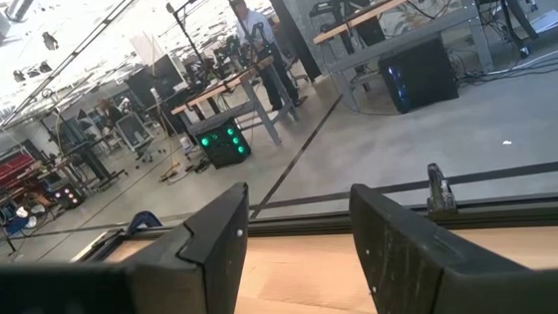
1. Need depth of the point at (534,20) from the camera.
Around 266cm.
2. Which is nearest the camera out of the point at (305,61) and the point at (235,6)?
The point at (235,6) is the nearer one.
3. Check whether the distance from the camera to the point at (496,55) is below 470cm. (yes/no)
Yes.
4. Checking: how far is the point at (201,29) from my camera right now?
The depth is 347cm.
